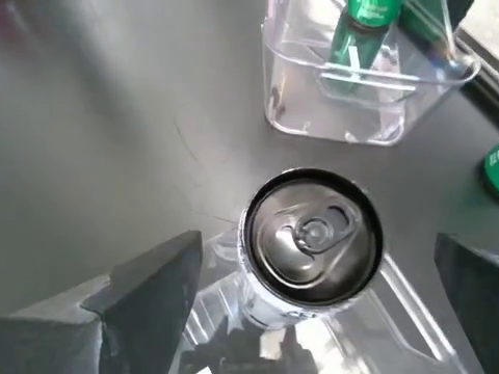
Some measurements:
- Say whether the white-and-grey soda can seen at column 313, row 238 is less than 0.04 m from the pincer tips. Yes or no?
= yes
